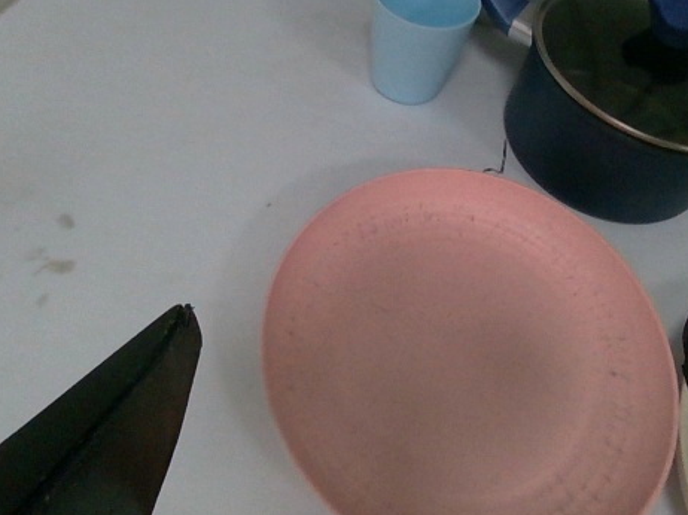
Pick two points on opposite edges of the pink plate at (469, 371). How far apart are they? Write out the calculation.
True size: about 22.2 cm
Edges: (264, 352), (669, 352)
Size in the image = 669 - 264 = 405 px
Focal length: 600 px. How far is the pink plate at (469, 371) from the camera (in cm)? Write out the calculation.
Depth = focal length * true size / size in the image = 600 * 22.2 / 405 = 32.9 cm
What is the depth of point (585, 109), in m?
0.357
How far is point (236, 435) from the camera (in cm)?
29.8
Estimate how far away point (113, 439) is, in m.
0.075
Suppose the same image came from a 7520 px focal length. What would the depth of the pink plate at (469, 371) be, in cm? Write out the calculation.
Depth = focal length * true size / size in the image = 7520 * 22.2 / 405 = 412.2 cm
